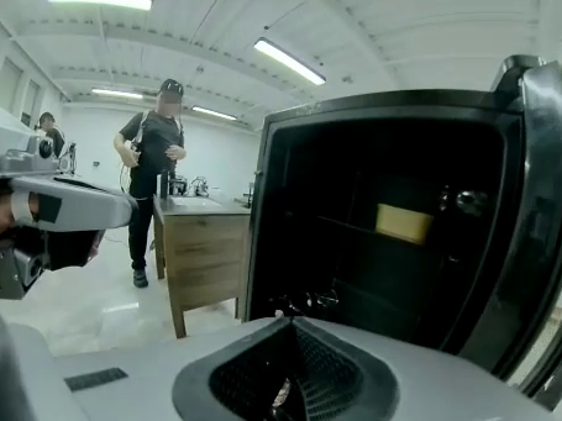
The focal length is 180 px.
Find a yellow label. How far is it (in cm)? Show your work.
Pixel: (404, 220)
Edges: (399, 239), (406, 208)
Size in pixels = √((406 - 399)² + (239 - 208)²) = 32 px
Real size ≈ 5.5 cm
Distance = focal length · real size / size in pixels = 180 · 5.5 / 32 = 30.9 cm
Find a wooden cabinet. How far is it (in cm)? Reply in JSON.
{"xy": [204, 252], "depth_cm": 89.9}
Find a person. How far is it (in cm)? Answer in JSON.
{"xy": [151, 177], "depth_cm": 115.9}
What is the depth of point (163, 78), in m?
2.77
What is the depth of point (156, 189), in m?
1.22
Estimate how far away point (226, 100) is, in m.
4.02
